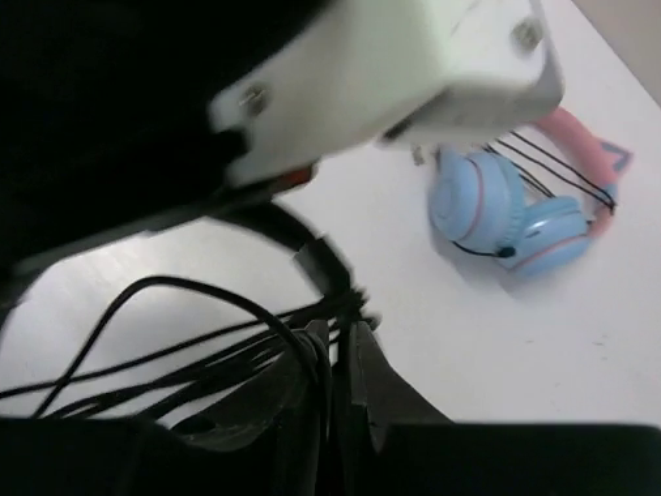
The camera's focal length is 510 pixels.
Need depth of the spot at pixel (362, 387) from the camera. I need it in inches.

around 3.6 inches

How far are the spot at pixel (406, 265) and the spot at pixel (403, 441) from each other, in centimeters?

around 41.5 centimeters

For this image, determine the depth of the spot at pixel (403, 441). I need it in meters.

around 0.032 meters

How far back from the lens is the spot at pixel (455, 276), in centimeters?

around 45.4 centimeters

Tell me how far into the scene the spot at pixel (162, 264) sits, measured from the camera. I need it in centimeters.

around 38.5 centimeters

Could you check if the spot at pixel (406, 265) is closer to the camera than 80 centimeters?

yes

